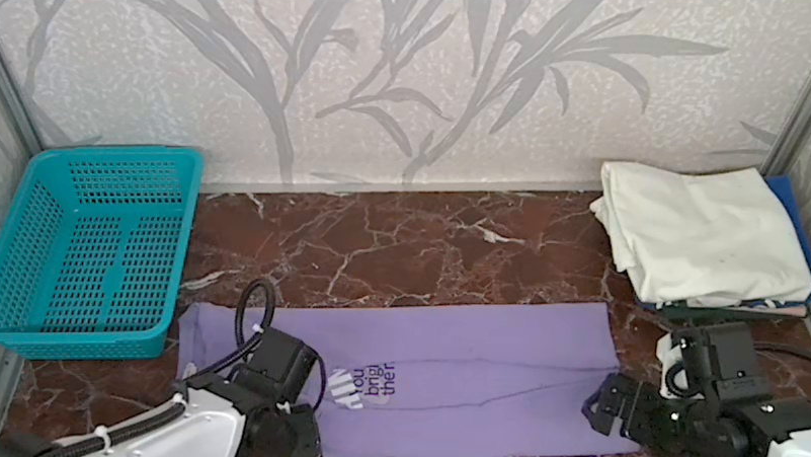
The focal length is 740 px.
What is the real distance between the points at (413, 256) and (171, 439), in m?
0.644
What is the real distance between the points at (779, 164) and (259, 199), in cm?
85.5
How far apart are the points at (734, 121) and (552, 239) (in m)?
0.353
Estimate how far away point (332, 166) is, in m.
1.252
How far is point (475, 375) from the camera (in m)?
1.024
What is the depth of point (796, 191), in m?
1.203
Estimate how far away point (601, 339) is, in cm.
105.5
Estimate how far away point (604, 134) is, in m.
1.219
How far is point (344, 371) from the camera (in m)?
1.022
